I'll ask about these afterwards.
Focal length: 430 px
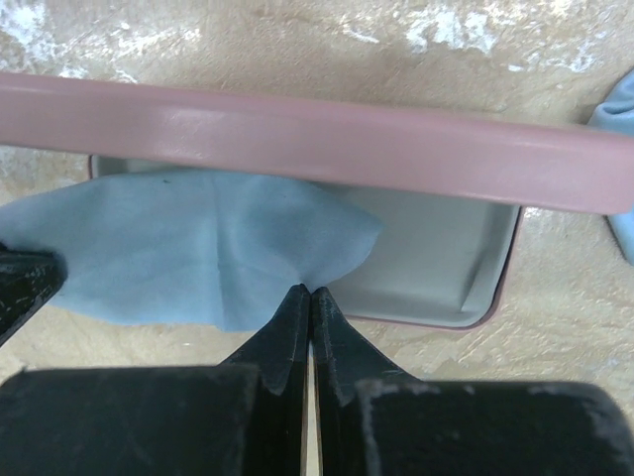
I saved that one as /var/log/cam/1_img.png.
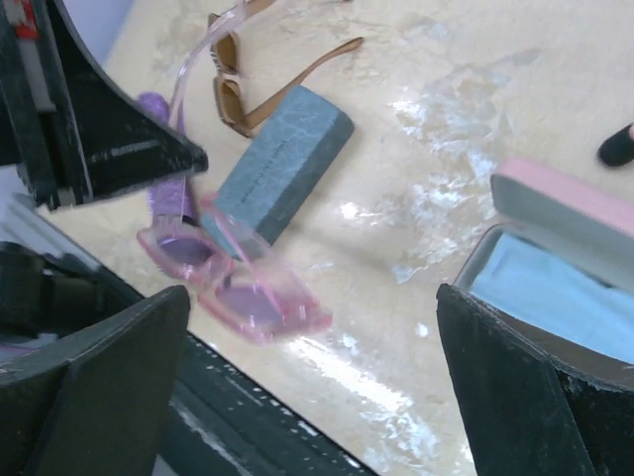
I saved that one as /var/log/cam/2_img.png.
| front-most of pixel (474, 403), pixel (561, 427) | Pixel (561, 427). |
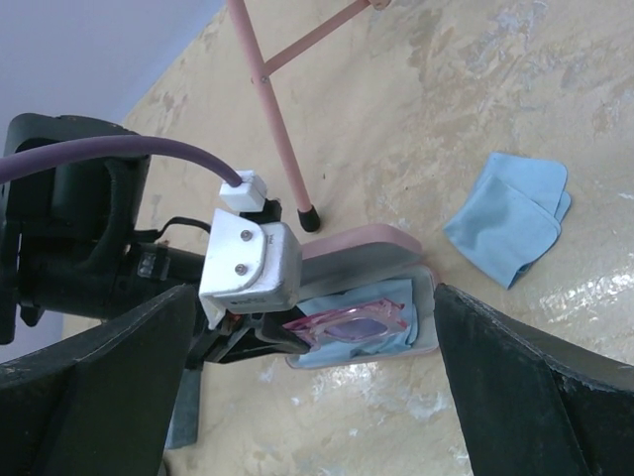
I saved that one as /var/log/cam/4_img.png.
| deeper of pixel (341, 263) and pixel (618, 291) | Pixel (341, 263). |
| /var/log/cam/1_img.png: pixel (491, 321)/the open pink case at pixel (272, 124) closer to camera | The open pink case at pixel (272, 124). |
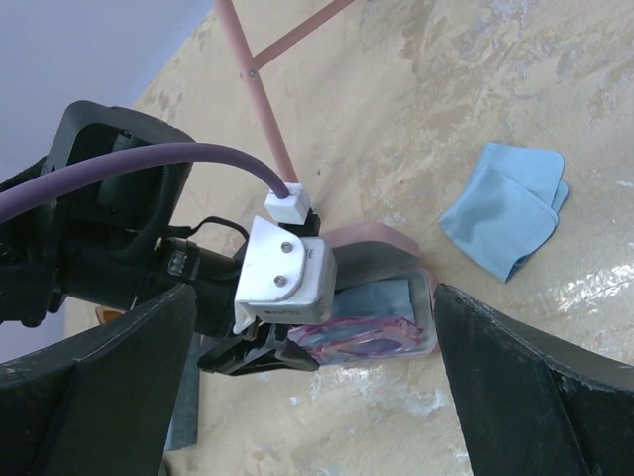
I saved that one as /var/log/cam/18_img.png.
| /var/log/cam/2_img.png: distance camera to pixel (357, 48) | 0.410 m. |
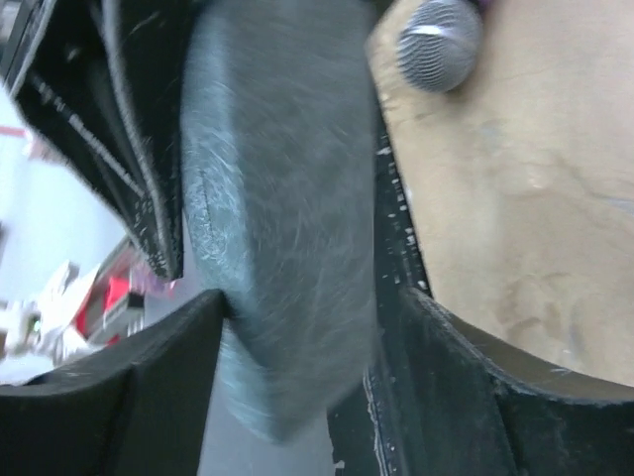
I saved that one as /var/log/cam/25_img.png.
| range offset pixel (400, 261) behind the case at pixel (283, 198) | 0.175 m. |
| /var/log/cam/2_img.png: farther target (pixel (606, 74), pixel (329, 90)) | Pixel (329, 90). |
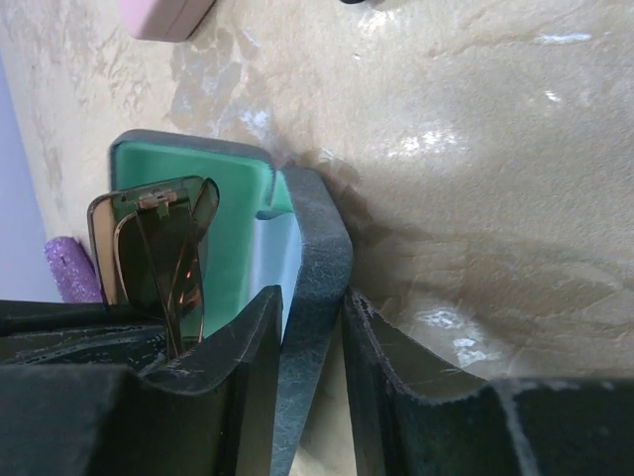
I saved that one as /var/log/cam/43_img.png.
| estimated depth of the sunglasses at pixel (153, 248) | 0.156 m. |
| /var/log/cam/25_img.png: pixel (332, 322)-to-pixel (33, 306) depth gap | 0.691 m. |
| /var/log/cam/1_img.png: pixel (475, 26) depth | 0.144 m. |
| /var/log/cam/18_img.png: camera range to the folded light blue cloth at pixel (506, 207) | 0.301 m. |
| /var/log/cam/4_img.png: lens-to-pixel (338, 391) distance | 0.381 m. |
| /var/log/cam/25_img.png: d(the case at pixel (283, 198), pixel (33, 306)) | 0.929 m. |
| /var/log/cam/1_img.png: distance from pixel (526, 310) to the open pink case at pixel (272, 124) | 0.145 m. |
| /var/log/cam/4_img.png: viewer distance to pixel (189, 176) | 0.627 m. |
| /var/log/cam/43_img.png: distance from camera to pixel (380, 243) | 0.164 m. |
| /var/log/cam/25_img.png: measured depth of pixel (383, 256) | 0.318 m. |
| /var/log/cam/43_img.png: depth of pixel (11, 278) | 0.649 m. |
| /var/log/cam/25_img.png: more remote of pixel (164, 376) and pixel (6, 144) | Pixel (6, 144). |
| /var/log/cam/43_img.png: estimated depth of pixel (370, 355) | 0.086 m. |
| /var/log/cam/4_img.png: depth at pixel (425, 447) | 0.321 m. |
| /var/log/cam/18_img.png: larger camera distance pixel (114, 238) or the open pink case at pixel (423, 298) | The open pink case at pixel (423, 298). |
